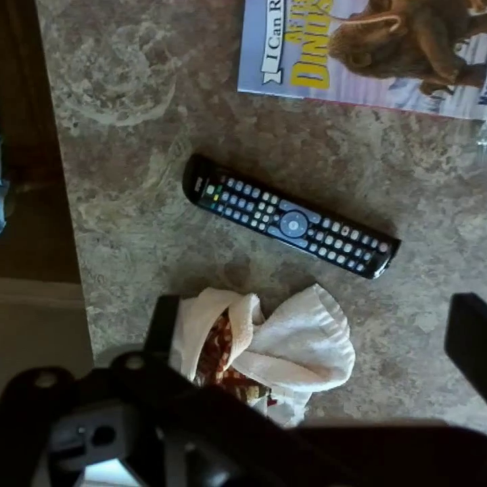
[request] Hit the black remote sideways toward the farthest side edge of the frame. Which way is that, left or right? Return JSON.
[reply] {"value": "left"}
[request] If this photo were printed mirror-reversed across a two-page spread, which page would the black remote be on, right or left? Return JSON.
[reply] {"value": "left"}
